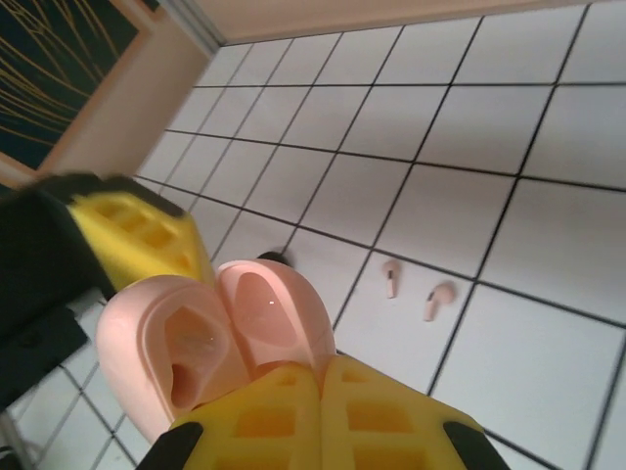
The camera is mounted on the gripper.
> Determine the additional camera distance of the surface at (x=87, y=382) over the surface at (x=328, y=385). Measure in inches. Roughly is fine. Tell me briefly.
Around 17 inches deeper.
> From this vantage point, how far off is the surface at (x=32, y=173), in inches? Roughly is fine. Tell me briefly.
Approximately 25 inches.
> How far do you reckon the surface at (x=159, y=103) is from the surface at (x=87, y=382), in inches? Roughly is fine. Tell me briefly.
Approximately 20 inches.
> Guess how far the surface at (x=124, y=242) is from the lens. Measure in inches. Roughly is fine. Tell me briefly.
Roughly 5 inches from the viewpoint.
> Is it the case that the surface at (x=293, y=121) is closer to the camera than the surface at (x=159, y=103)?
yes
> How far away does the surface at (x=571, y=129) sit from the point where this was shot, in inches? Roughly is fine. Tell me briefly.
The depth is 13 inches.
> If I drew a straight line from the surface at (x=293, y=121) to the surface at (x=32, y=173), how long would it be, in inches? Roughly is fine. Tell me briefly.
18 inches or so.
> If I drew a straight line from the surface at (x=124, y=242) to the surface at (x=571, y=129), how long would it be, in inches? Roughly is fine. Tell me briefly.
Roughly 14 inches.
